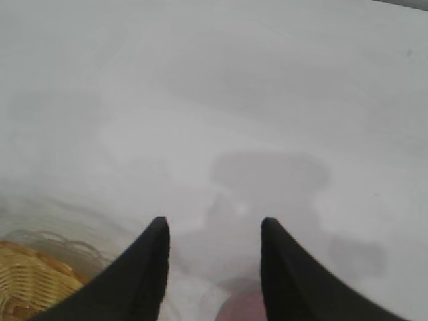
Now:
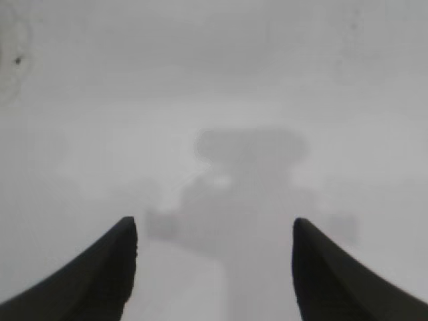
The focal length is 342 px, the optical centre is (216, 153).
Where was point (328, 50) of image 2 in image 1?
out of view
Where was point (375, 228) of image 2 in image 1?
out of view
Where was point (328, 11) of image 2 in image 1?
out of view
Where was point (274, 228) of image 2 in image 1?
out of view
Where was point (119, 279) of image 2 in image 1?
on the gripper
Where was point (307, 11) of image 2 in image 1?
out of view
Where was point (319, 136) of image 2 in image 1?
out of view
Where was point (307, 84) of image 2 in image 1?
out of view
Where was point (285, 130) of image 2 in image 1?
out of view
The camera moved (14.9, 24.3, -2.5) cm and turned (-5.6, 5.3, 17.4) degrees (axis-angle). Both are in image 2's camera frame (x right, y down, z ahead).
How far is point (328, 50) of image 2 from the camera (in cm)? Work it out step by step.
Match in image 1: out of view, so can't triangulate
Depth ≈ 27.3 cm
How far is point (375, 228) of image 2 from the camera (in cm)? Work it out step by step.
Match in image 1: out of view, so can't triangulate
Depth ≈ 26.3 cm
